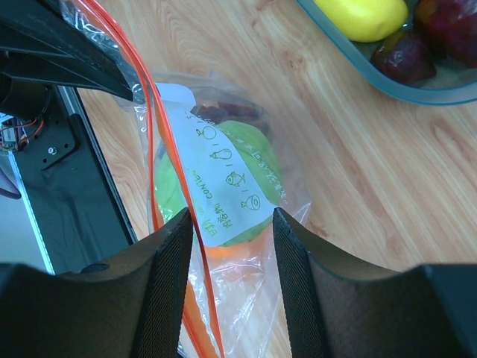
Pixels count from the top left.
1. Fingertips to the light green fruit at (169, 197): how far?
Approx. 57 millimetres.
